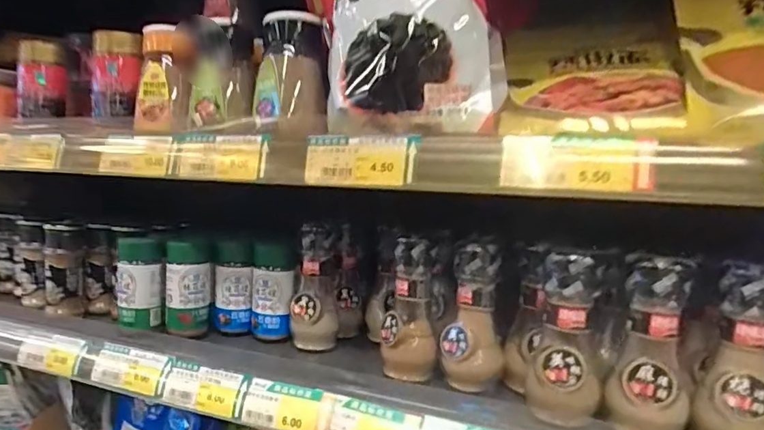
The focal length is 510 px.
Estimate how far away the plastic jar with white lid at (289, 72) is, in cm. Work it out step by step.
Edge pixels: (295, 10), (292, 133)
Physical size ≈ 10.8 cm
Size in pixels = sqrt((295 - 292)^2 + (133 - 10)^2) = 123 px
Depth = focal length * physical size / size in pixels = 510 * 10.8 / 123 = 44.8 cm
